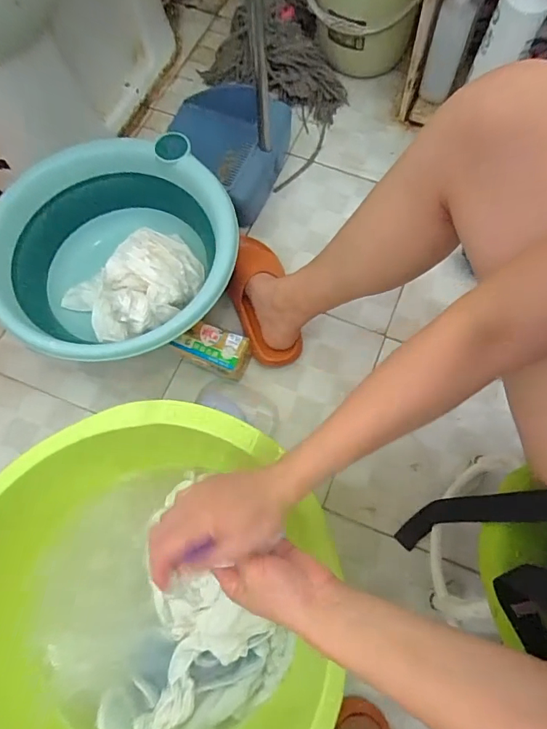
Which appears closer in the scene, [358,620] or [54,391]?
[358,620]

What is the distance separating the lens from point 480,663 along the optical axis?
0.978 ft

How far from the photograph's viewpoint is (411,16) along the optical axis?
781mm

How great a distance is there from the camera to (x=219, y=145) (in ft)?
2.87

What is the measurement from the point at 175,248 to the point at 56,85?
12.32 inches

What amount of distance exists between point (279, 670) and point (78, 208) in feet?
2.41

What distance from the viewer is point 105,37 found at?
834 millimetres

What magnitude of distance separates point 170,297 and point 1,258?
0.24 meters

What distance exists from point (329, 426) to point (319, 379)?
336 millimetres

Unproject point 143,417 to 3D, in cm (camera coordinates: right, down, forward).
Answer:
(-14.9, 6.2, 52.2)

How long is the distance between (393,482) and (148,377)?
42.2 cm

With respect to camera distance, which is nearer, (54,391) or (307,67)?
(54,391)

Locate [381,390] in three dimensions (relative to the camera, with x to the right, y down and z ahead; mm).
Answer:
(96, 24, 383)

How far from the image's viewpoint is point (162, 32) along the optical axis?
92.2cm

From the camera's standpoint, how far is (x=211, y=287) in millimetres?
656

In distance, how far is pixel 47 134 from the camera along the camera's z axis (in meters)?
0.75

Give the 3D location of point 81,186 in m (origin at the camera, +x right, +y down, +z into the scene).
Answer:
(-0.300, -0.281, 0.719)

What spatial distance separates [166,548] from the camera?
0.36 metres

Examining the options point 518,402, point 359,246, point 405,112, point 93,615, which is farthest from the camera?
point 405,112

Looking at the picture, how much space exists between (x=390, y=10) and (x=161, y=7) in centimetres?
46.7

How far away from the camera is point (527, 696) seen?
274mm

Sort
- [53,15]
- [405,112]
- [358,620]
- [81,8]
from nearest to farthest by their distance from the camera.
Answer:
[358,620] → [53,15] → [81,8] → [405,112]

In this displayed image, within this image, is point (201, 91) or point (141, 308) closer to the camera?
point (141, 308)
